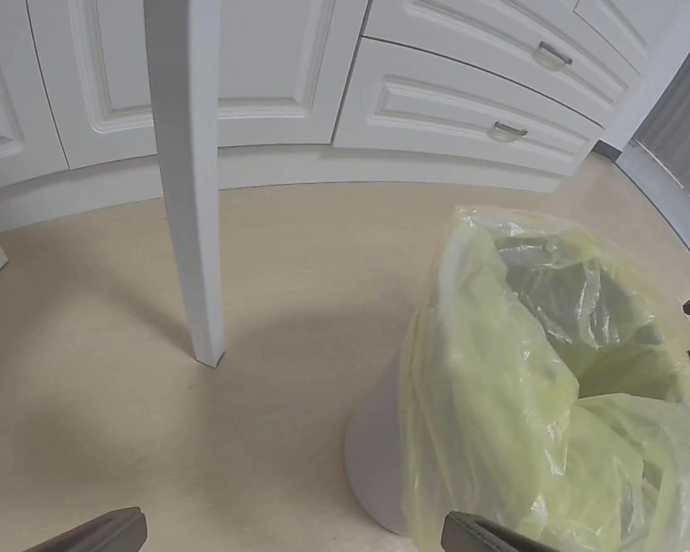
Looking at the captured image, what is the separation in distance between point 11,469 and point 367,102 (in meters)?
0.674

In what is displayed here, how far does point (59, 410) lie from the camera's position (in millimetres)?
246

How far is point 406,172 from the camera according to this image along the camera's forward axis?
0.684 m

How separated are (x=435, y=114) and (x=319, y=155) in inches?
8.76

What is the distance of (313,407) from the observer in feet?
1.101

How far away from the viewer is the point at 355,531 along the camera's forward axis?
26.1 centimetres

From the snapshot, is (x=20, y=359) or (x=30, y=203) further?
(x=30, y=203)

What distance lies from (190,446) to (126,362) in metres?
0.124

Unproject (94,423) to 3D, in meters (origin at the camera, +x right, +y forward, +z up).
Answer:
(-0.255, 0.252, -0.140)

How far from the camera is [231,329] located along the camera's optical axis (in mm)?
372

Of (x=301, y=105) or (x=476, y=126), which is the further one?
(x=476, y=126)

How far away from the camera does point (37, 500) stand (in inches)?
7.10

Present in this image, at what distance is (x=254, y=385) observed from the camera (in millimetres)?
334

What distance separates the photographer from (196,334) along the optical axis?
0.289 metres

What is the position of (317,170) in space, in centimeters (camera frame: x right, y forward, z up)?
(-4.6, 59.4, 19.0)

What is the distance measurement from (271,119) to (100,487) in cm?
51.5

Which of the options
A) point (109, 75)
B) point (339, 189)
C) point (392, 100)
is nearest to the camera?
point (109, 75)

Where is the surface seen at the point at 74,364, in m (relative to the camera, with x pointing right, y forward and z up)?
(-0.301, 0.284, -0.085)

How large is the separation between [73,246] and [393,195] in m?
0.563

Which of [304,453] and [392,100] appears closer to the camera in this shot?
[304,453]

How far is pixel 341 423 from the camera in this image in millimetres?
333

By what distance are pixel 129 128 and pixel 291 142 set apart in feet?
0.785

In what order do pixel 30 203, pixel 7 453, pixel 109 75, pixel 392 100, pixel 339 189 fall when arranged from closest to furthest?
pixel 7 453
pixel 109 75
pixel 30 203
pixel 392 100
pixel 339 189
